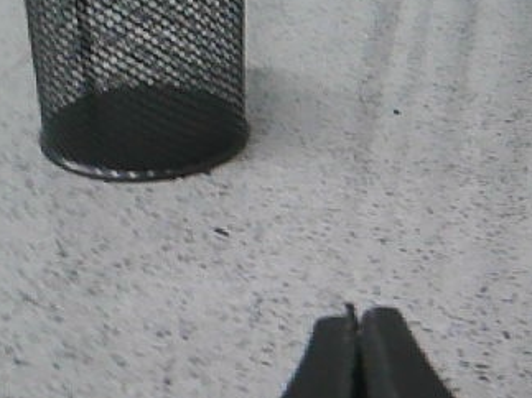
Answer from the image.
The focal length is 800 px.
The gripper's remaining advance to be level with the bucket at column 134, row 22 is 169 mm.
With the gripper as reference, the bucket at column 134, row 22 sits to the left.
